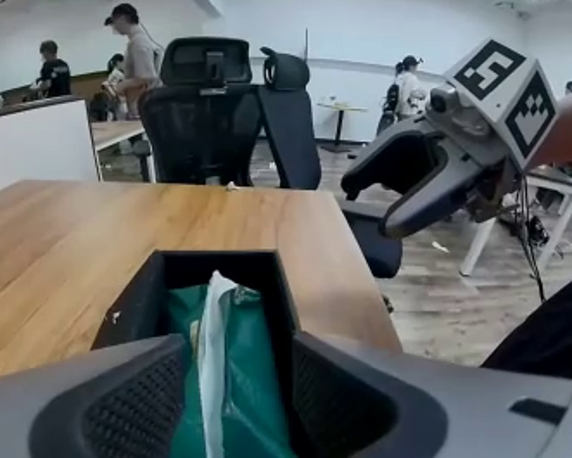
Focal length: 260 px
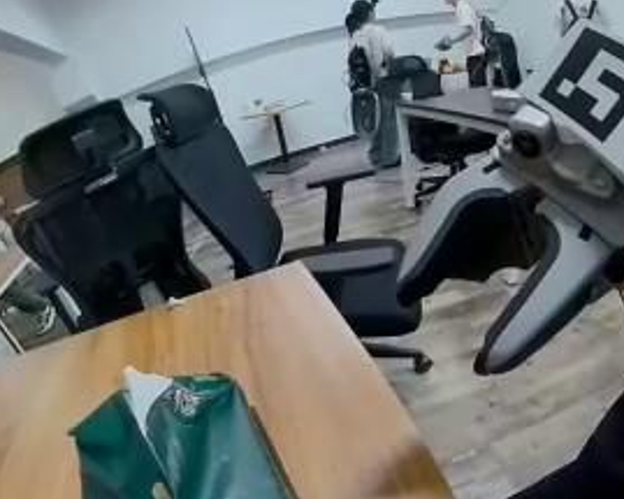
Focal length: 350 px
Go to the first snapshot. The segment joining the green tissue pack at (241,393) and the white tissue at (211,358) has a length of 2.8 centimetres.
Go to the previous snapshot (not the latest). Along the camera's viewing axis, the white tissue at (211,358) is 15.3 centimetres out.
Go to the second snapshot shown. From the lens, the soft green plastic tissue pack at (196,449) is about 11.3 centimetres away.
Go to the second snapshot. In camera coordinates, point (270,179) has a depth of 427.4 centimetres.
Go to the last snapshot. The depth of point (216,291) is 65.9 centimetres.
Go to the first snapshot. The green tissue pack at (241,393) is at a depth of 14.3 centimetres.
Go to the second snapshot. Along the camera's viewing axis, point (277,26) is 400.8 centimetres out.
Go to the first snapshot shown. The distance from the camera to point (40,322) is 23.0 centimetres.
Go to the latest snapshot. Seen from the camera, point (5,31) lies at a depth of 187.3 centimetres.
